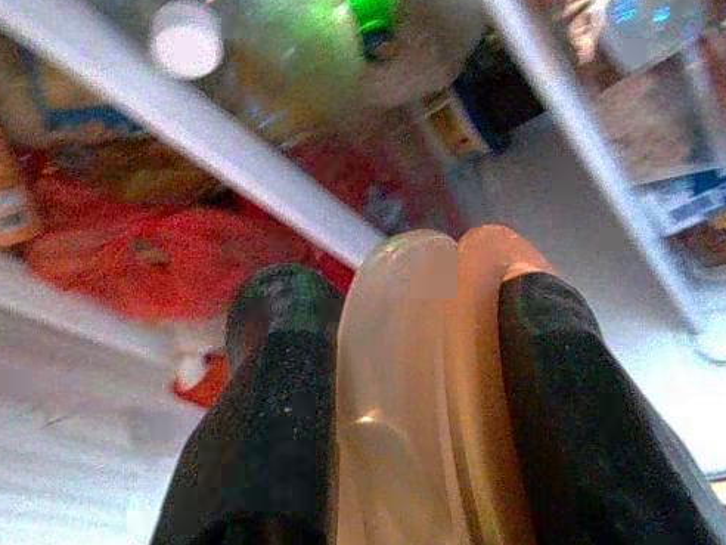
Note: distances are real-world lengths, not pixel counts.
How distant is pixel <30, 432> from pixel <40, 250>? 322 mm.
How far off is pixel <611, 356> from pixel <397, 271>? 31 mm.
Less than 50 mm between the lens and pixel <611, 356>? No.
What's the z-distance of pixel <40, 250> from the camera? 405 mm.
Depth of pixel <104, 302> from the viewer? 423 mm.
